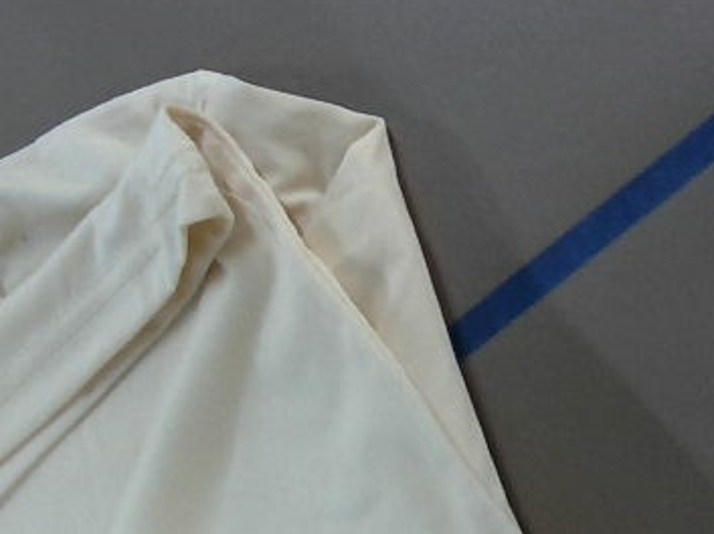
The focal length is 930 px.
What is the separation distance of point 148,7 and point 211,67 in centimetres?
2.9

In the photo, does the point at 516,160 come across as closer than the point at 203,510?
Yes

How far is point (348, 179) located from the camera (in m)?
0.248

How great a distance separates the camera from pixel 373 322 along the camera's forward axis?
24.4 centimetres

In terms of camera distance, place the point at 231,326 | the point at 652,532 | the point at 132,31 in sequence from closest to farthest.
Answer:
the point at 652,532 → the point at 231,326 → the point at 132,31

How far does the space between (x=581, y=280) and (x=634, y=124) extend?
0.044 m

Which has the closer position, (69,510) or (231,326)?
(231,326)

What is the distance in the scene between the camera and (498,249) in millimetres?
254

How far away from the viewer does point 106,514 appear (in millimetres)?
292

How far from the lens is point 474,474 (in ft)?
0.765

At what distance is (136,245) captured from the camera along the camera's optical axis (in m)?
0.282

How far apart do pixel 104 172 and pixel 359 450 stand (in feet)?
0.387

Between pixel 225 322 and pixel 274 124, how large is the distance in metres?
0.058

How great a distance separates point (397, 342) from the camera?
241 millimetres

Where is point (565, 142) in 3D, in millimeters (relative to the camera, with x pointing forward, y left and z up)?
(247, -56, 33)

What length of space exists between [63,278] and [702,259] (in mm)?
188

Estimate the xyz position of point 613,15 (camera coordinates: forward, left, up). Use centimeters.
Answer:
(24.1, -6.9, 6.7)

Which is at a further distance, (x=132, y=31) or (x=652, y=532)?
(x=132, y=31)

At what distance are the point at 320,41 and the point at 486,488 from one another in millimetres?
132

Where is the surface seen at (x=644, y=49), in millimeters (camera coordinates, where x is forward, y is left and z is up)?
(239, -76, 58)

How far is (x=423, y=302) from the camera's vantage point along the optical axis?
24.5 cm

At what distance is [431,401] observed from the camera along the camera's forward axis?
0.778 ft

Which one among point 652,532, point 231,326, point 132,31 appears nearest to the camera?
point 652,532
